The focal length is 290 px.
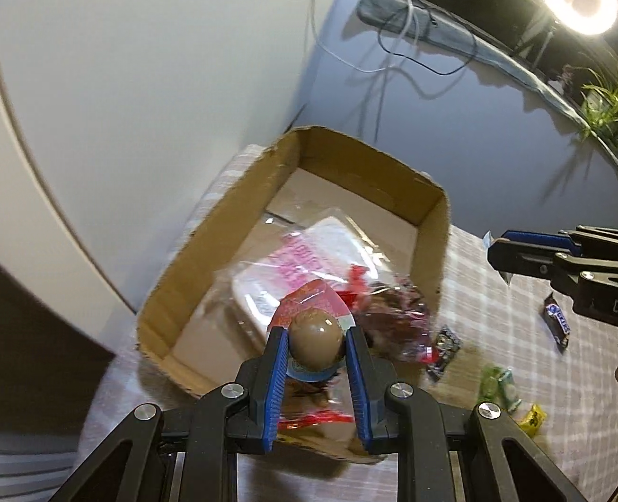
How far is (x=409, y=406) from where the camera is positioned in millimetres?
70

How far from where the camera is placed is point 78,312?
0.424ft

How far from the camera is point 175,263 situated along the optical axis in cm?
17.0

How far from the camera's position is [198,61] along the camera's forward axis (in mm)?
172

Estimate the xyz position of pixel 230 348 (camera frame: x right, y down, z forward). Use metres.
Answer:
(-0.059, 0.072, 0.203)

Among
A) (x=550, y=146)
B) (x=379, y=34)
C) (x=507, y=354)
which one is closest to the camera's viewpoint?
(x=507, y=354)

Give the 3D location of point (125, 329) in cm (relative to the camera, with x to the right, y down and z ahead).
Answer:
(-14.7, 6.1, 19.3)

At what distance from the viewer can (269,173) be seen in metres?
0.26

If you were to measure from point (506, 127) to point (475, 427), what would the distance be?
0.72 metres

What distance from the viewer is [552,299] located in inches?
11.67

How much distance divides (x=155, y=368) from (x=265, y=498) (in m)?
0.12

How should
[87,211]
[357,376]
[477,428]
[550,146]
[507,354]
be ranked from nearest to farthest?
[477,428], [357,376], [87,211], [507,354], [550,146]

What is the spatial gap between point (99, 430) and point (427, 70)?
759mm

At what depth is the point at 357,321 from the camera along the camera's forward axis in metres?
0.17

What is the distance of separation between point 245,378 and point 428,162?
0.73 m

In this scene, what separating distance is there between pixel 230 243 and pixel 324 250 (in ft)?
0.26

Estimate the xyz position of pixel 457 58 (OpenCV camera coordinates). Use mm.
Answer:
(307, -409, 457)

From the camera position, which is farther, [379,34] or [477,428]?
[379,34]

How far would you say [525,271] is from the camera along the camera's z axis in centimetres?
12.9

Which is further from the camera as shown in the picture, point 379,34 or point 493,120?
point 493,120

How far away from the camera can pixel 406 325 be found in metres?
0.17

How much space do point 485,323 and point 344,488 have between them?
222 millimetres

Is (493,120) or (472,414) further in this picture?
(493,120)
